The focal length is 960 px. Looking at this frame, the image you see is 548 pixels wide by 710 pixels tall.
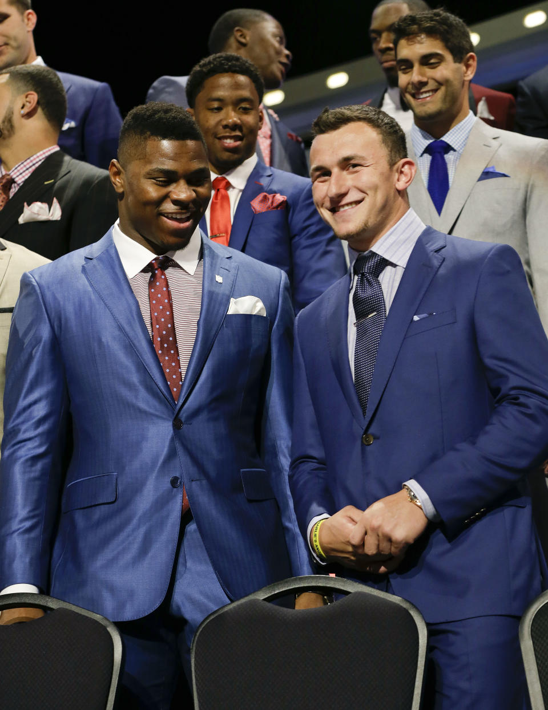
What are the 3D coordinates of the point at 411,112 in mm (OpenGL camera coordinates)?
(628, 1110, -4383)

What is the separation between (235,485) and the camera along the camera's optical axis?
2234mm

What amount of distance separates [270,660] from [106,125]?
291 centimetres

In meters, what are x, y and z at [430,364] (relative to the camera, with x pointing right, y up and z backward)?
(0.34, -0.02, -2.05)

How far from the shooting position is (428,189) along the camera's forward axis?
322 centimetres

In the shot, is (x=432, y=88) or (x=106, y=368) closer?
(x=106, y=368)

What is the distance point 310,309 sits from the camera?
2410 millimetres

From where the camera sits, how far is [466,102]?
336cm

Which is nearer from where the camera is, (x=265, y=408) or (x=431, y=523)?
(x=431, y=523)

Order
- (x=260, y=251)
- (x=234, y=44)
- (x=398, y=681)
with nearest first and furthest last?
(x=398, y=681), (x=260, y=251), (x=234, y=44)

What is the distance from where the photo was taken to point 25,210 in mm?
3283

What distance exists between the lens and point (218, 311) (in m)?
2.32

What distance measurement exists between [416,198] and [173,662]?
1750 millimetres

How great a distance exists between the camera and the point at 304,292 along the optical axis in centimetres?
317

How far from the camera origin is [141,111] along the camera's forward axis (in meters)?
2.49

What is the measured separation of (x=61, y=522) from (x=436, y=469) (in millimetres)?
878

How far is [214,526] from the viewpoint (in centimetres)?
215

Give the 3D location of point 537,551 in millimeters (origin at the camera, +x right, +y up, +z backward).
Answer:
(553, -412, -2012)

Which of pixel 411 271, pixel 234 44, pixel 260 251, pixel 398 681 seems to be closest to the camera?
pixel 398 681

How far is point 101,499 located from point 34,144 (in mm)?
1817

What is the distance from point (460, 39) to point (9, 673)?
2576 millimetres

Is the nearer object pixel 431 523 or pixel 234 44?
pixel 431 523

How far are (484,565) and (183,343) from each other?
0.87 m
